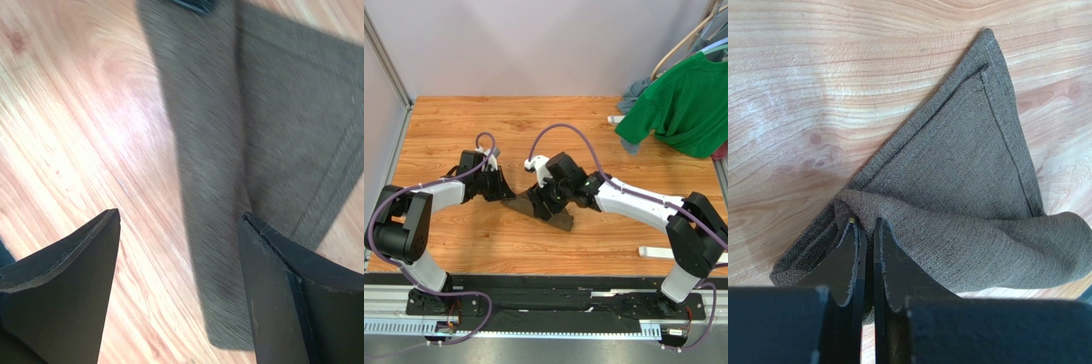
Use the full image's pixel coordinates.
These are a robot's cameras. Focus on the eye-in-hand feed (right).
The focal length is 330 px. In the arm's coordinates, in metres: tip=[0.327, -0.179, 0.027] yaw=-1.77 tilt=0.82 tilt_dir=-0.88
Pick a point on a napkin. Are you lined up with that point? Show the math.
Napkin: at (971, 167)
Going straight down, the gripper lands at: (848, 213)
Gap right in the image ≈ 0.088 m
Gap up in the image ≈ 0.014 m
Image right, in the arm's axes = (cos(yaw), sin(yaw)) = (cos(-1.77), sin(-1.77)) = (-0.198, -0.980)
Image up, in the arm's axes = (-sin(yaw), cos(yaw)) = (0.980, -0.198)
Move = gap right · image right + gap up · image up = 0.088 · (-0.198, -0.980) + 0.014 · (0.980, -0.198) = (-0.004, -0.089) m
New position = tip + move = (0.327, -0.179) + (-0.004, -0.089) = (0.323, -0.268) m
Length of the move = √((-0.004)² + (-0.089)²) = 0.089 m
Lined up (within 0.02 m)? 0.089 ≥ 0.02, so no
